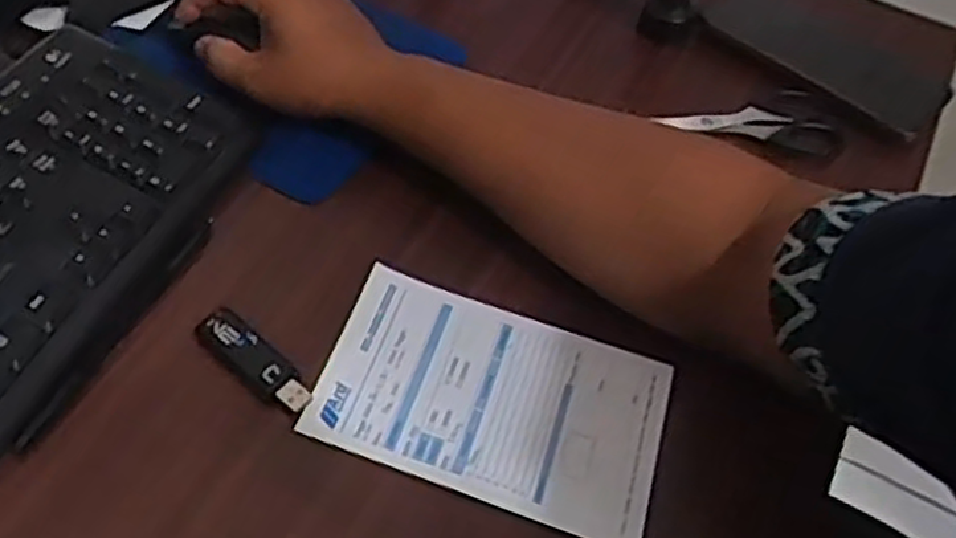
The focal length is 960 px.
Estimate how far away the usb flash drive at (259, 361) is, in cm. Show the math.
Endpoints: (205, 317), (305, 406)
Real size ≈ 6.6 cm
Apparent size = √((305 - 205)² + (406 - 317)²) = 134 px
Depth = focal length · real size / apparent size = 960 · 6.6 / 134 = 47.3 cm
